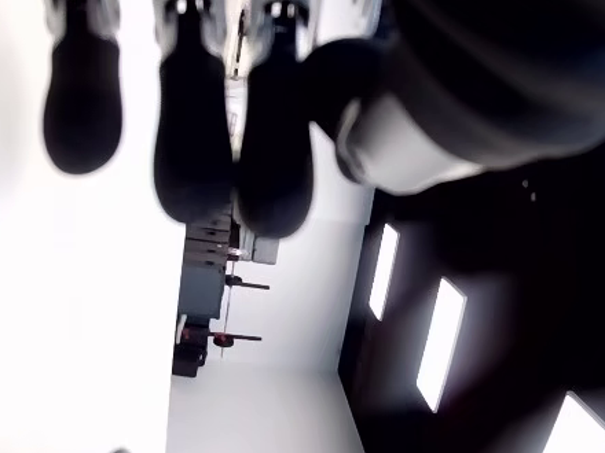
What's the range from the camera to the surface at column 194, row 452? Maybe 11.2 feet.
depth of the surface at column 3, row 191 The camera is 0.4 feet from the surface at column 3, row 191.
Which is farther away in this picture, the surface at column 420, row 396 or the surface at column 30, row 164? The surface at column 420, row 396 is the farther one.
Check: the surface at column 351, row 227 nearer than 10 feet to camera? no
